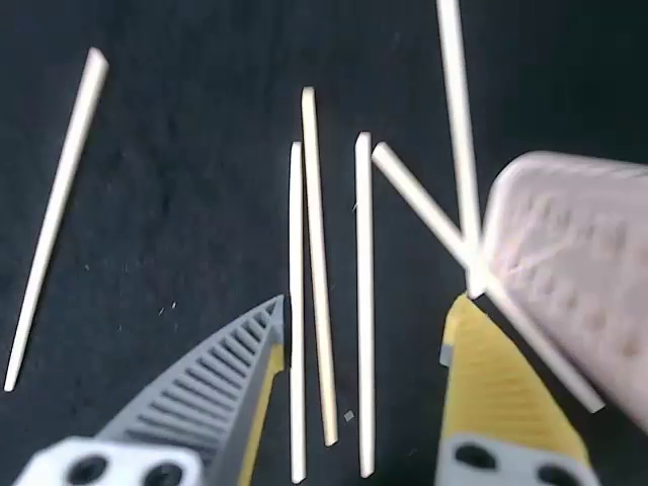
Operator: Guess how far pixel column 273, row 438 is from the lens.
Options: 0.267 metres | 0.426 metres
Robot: 0.267 metres
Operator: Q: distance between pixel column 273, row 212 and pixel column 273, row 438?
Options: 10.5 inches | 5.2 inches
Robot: 5.2 inches
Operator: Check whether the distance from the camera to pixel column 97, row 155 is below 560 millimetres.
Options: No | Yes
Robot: Yes
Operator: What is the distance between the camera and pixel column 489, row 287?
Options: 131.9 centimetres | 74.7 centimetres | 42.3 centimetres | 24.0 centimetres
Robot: 24.0 centimetres
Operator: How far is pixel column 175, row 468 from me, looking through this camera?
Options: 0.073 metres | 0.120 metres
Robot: 0.073 metres
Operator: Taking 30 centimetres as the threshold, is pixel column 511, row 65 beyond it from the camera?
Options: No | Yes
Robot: No
